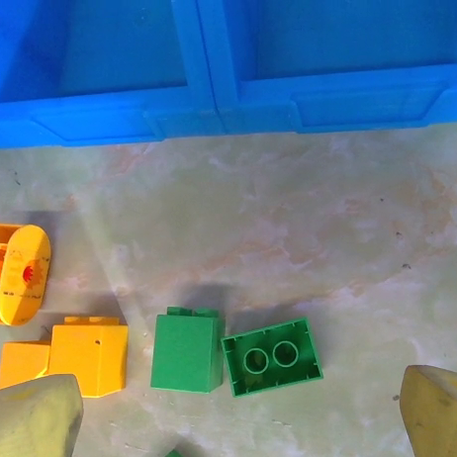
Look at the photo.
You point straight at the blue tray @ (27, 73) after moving 14 centimetres left and 6 centimetres up.
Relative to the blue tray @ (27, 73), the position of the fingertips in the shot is lower.
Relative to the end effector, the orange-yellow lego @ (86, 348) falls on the left.
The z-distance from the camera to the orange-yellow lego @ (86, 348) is 21 centimetres.
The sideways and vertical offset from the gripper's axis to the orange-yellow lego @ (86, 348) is 8 centimetres left and 7 centimetres down.
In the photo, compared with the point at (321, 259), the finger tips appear lower.
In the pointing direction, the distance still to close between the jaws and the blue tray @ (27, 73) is 21 centimetres.
